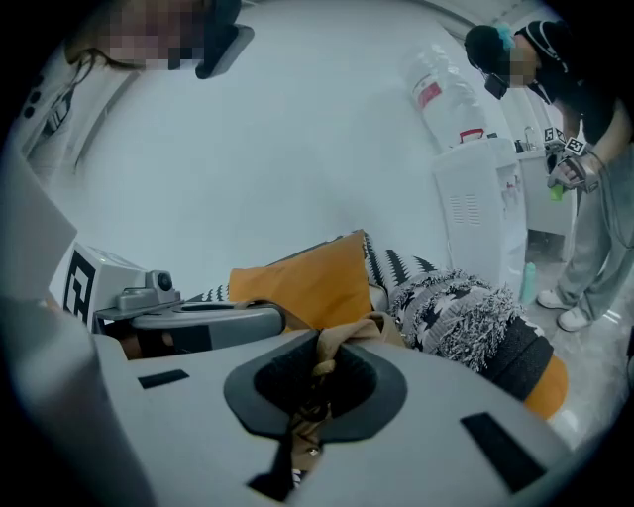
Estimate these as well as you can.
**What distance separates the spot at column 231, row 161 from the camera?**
57.9 cm, roughly.

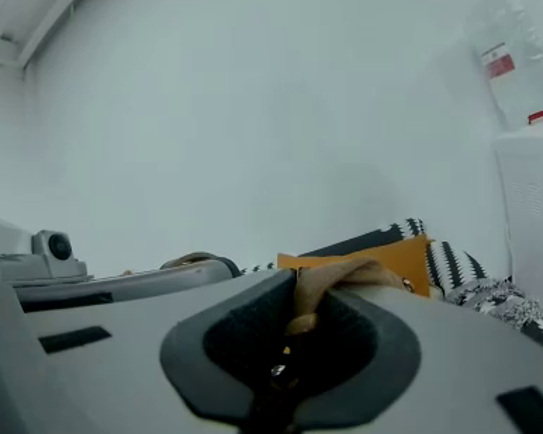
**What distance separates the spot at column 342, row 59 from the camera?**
67.1 cm, roughly.

